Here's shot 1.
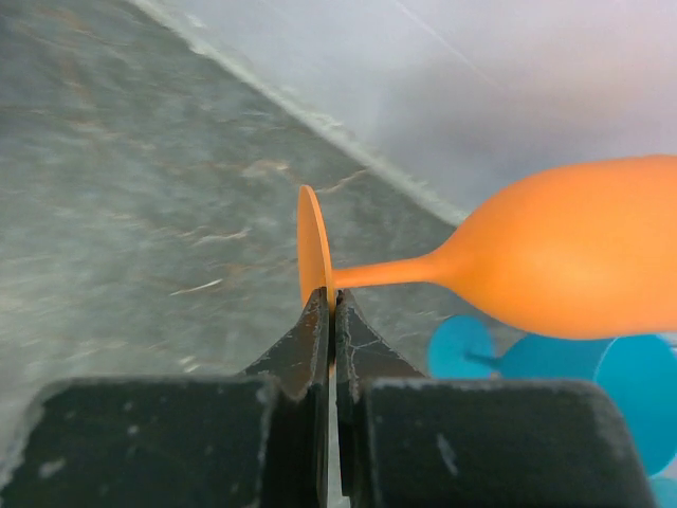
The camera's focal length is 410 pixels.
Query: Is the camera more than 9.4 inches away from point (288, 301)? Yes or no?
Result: yes
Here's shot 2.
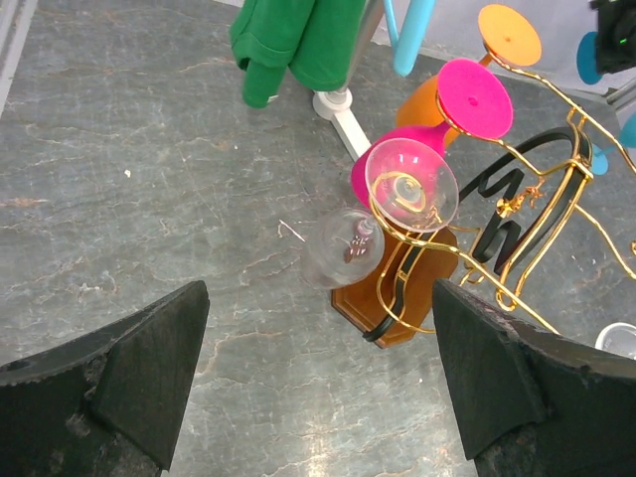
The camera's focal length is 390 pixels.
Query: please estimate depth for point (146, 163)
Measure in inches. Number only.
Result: 19.5
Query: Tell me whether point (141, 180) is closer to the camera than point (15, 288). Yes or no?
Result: no
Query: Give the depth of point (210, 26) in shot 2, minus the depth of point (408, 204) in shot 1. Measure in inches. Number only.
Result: 8.6
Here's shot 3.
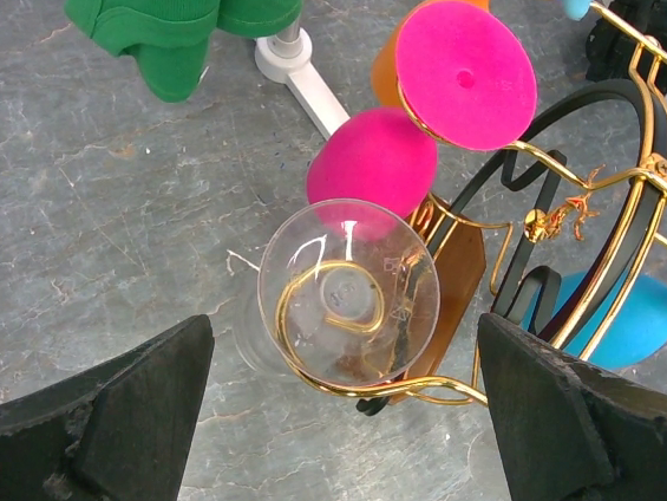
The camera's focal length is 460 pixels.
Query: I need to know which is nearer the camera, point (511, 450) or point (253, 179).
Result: point (511, 450)
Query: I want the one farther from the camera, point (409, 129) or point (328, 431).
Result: point (328, 431)
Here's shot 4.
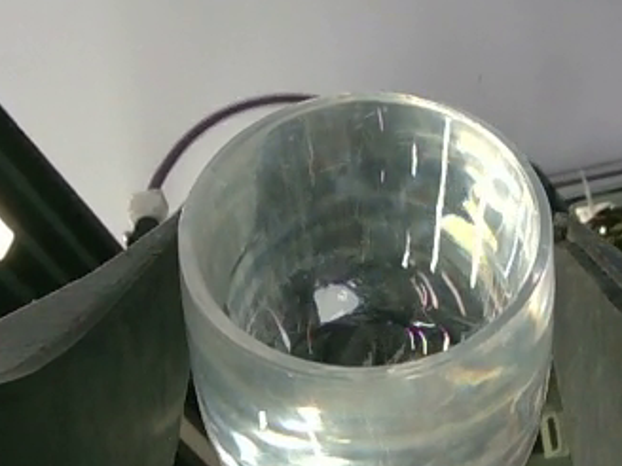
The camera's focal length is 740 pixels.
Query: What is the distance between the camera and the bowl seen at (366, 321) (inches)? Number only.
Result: 6.8
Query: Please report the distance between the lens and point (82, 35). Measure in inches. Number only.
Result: 28.1
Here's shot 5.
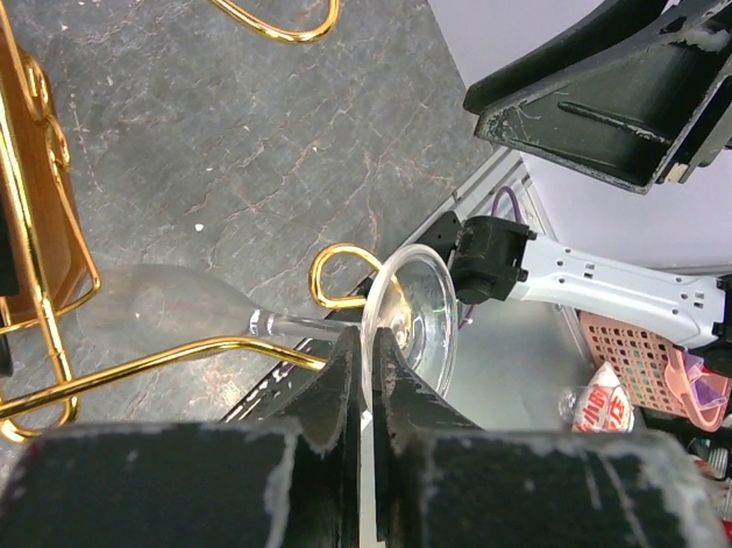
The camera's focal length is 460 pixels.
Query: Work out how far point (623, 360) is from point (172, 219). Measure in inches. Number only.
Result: 31.0
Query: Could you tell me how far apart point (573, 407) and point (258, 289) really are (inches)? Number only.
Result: 25.5
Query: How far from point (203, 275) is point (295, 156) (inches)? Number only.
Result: 6.2
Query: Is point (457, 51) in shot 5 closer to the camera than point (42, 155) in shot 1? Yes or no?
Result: no
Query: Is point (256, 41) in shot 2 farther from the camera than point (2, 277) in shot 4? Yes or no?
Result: no
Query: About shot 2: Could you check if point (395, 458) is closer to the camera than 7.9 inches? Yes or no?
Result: no
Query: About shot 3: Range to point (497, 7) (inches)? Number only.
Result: 23.4
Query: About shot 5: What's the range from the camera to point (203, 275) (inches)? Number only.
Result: 16.0
